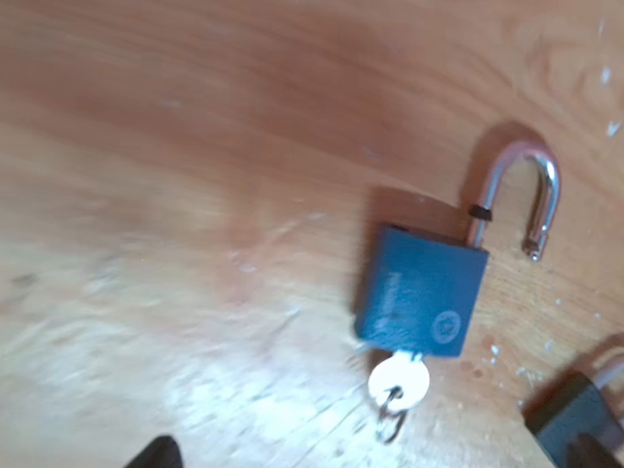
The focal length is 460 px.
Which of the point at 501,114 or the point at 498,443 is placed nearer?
the point at 501,114

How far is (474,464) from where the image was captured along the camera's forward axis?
0.173 m

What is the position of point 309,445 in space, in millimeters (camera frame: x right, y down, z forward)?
(1, 67, 165)

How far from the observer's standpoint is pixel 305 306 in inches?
6.06

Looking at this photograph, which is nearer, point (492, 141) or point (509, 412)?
point (492, 141)

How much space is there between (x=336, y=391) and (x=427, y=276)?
5.1 cm

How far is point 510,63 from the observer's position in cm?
14.2

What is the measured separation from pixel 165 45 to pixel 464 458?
0.167 metres

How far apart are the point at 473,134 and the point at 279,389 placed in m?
0.103

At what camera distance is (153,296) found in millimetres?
148

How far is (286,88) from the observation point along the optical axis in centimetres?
13.8

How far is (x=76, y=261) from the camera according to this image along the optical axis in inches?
5.68

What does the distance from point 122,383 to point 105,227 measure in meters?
0.046

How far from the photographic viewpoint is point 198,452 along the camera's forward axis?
0.528ft

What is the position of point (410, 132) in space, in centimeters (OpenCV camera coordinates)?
(3.3, -3.1, 14.4)

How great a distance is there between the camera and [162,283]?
148 mm

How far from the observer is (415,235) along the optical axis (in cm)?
13.9

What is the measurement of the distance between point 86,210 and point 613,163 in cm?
17.5

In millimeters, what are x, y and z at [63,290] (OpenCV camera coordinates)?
(-71, 14, 146)

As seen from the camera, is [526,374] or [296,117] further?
[526,374]

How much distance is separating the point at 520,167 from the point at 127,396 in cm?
14.5
